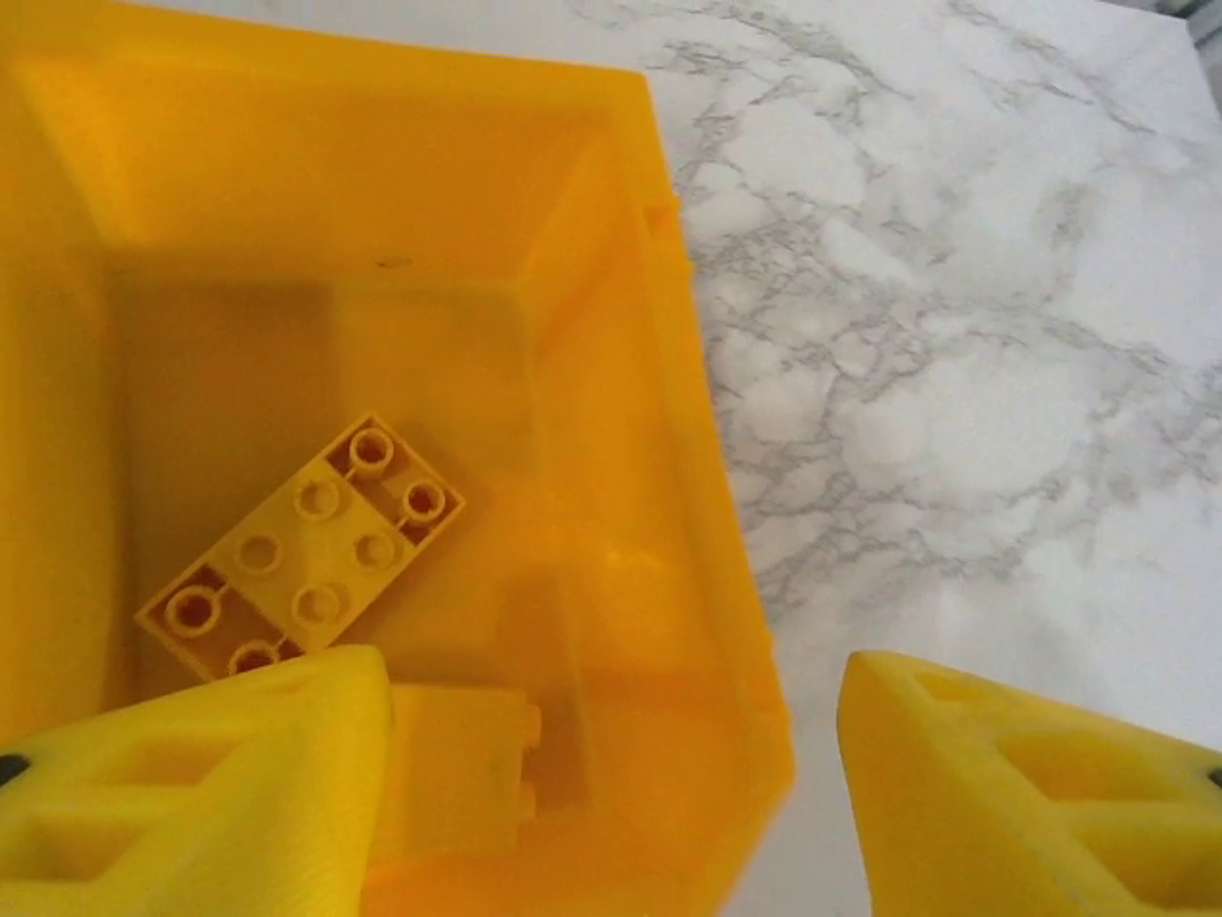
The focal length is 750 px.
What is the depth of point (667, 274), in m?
0.144
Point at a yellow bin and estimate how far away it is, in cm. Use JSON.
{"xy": [273, 237], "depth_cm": 17.5}
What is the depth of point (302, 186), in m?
0.160
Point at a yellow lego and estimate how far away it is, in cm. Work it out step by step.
Position in the image: (302, 564)
Edges: (190, 666), (424, 461)
Span in the image = √((424 - 190)² + (666 - 461)²) = 311 px
True span ≈ 6.3 cm
Depth = focal length · true span / span in the image = 750 · 6.3 / 311 = 15.2 cm
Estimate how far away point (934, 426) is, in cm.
26.1
